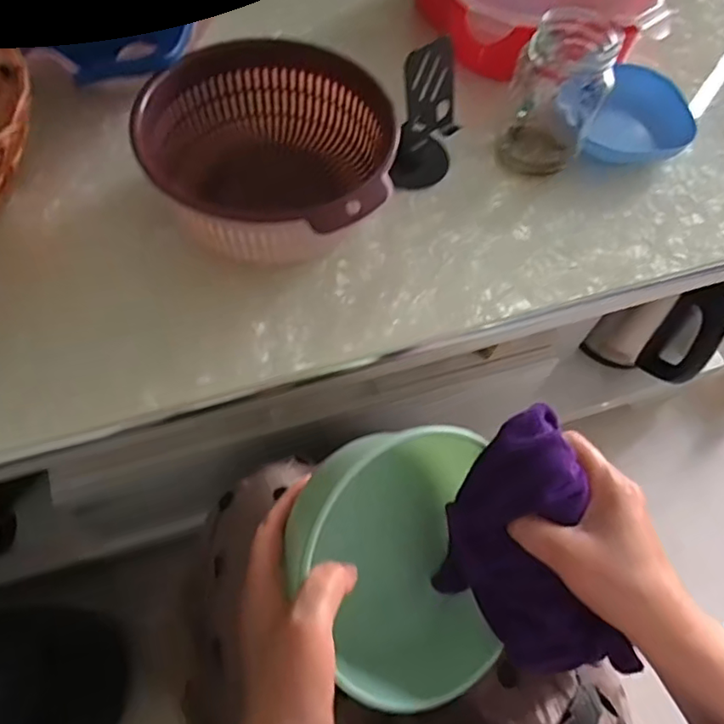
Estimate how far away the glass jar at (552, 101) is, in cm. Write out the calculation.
Opposite edges: (586, 9), (531, 175)
Actual size ≈ 16.1 cm
Apparent size = √((586 - 531)² + (175 - 9)²) = 175 px
Focal length ≈ 570 px
Depth = focal length × actual size / apparent size = 570 × 16.1 / 175 = 52.4 cm
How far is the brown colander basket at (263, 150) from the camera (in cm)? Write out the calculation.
Opposite edges: (129, 137), (398, 137)
Actual size ≈ 22.7 cm
Apparent size = 398 - 129 = 269 px
Depth = focal length × actual size / apparent size = 570 × 22.7 / 269 = 48.1 cm
